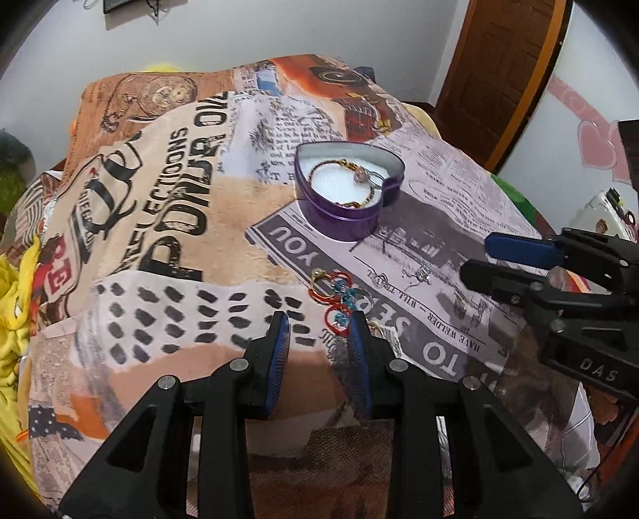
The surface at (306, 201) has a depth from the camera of 19 cm.
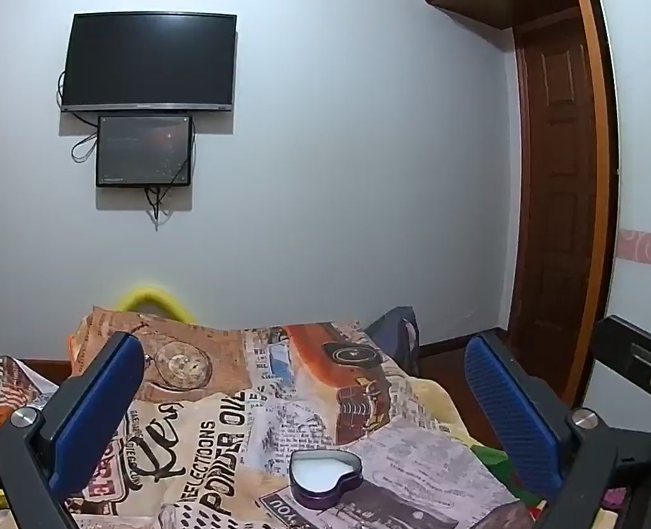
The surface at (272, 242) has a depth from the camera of 169 cm.
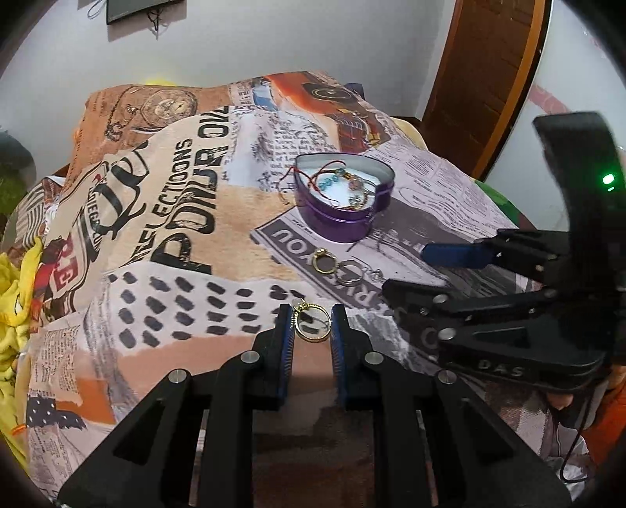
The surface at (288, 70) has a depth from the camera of 112 cm.
